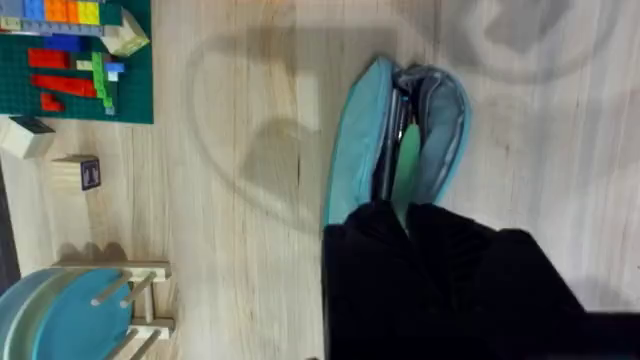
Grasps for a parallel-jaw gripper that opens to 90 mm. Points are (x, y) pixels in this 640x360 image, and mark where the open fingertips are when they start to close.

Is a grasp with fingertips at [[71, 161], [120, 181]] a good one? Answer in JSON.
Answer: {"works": false, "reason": "finger_hits_object"}

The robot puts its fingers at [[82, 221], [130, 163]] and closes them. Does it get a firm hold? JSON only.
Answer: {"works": false, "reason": "slips"}

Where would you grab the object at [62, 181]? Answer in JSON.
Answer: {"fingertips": [[55, 198], [107, 141]]}

